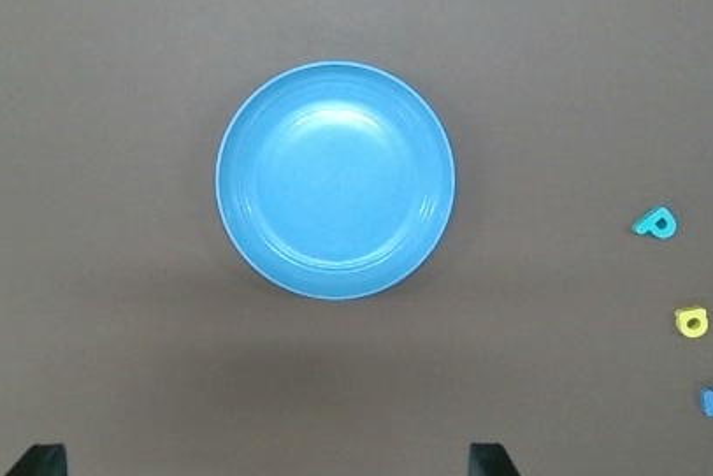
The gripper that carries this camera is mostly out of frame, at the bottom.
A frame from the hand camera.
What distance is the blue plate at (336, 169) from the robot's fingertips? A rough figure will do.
43cm.
